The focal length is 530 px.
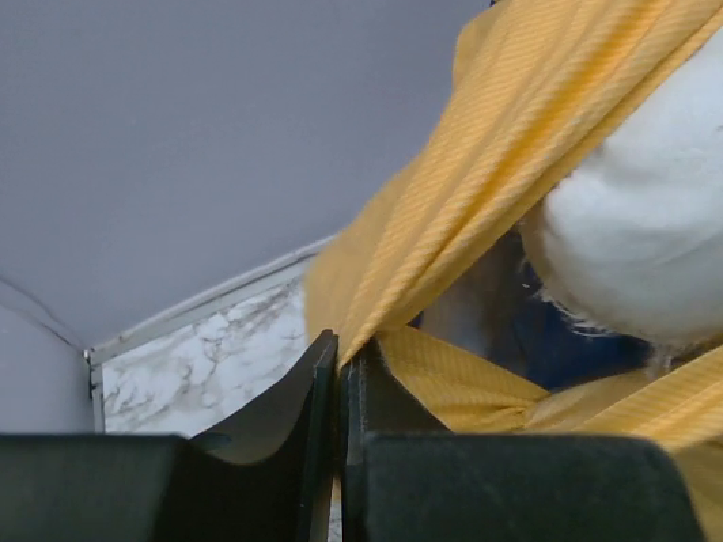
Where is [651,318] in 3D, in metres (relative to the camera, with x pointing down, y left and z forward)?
(0.013, -0.080, 0.145)

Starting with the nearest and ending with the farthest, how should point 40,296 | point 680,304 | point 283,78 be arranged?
point 680,304
point 283,78
point 40,296

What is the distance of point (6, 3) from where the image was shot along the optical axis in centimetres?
42.7

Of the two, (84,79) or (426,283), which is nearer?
(426,283)

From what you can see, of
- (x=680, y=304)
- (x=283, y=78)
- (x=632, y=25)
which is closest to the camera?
(x=632, y=25)

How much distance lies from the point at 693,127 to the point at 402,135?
1.853 feet

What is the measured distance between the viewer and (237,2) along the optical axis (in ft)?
1.586

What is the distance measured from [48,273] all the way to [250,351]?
26.3 centimetres

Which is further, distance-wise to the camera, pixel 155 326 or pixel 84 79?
pixel 155 326

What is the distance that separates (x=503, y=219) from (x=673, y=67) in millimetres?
50

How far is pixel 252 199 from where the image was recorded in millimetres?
667

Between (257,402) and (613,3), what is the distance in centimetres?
11.1

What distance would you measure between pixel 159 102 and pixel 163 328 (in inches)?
13.07

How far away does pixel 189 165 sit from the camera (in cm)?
60.0

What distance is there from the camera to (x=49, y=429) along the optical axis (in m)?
0.635

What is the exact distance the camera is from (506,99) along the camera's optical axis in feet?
0.413

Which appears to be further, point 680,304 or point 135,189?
point 135,189

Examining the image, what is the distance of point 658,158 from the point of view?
12.2cm

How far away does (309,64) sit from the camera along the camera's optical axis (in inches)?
21.79

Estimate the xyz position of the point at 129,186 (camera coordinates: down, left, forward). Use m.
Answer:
(-0.094, 0.259, 0.597)

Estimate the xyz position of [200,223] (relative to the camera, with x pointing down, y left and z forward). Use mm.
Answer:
(-59, 201, 669)

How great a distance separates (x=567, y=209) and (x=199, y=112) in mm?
499

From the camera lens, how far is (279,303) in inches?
28.14
